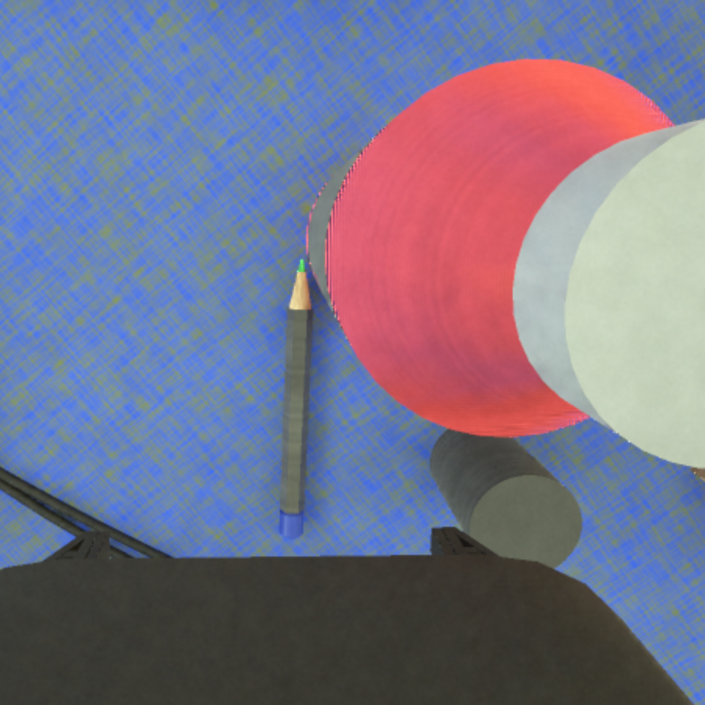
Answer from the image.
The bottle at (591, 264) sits 106mm from the gripper's fingertips.
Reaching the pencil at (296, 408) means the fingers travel 10mm right, 0mm up and 95mm forward.
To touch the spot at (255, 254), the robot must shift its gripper 5mm left, 54mm up and 106mm forward.
